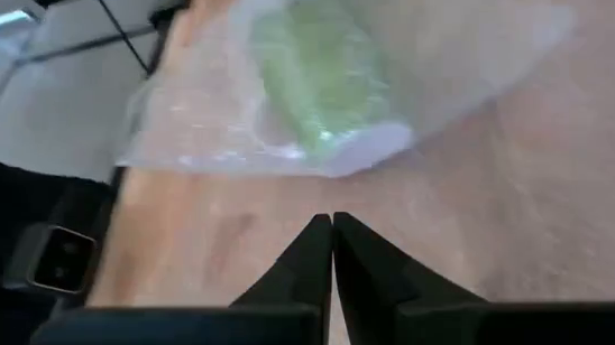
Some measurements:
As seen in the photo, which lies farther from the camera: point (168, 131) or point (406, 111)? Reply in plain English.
Point (168, 131) is the farther one.

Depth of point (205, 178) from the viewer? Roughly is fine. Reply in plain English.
The camera is 297 mm from point (205, 178).

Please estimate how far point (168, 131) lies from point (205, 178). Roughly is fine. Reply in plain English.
Close to 76 mm.

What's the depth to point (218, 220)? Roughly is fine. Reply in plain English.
Close to 274 mm.

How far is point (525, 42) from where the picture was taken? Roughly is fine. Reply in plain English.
That's 262 mm.

